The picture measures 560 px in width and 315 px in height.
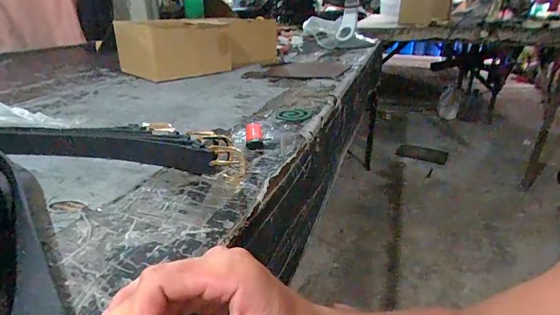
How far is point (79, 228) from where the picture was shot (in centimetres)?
29.9

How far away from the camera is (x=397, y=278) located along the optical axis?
1.26 m

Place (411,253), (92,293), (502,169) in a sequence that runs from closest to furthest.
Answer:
1. (92,293)
2. (411,253)
3. (502,169)

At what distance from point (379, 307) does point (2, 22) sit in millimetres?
1731

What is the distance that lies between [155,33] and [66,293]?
27.65 inches

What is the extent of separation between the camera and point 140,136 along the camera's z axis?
16.58 inches

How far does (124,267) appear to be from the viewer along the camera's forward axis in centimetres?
25.6

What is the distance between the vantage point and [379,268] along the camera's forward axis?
130.2 cm

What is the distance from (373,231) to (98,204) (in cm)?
128.8

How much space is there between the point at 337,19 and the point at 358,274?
115.1cm

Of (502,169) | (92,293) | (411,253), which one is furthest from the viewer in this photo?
(502,169)

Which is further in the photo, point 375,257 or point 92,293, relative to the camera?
point 375,257

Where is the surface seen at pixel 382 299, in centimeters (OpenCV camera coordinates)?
(36.0, 49.9, 117.7)

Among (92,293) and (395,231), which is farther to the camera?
(395,231)

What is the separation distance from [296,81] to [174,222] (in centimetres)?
57.6

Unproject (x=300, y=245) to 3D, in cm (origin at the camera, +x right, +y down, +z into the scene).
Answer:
(3.5, 14.9, 56.5)

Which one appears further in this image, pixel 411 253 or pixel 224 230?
pixel 411 253

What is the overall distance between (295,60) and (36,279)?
99.4 centimetres

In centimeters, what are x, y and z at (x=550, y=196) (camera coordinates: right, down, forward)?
(120.6, 17.3, 149.6)

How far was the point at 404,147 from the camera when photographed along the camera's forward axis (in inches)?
84.15

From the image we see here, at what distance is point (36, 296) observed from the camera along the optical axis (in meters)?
0.22

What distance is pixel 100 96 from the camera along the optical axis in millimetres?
695

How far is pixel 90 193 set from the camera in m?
0.36
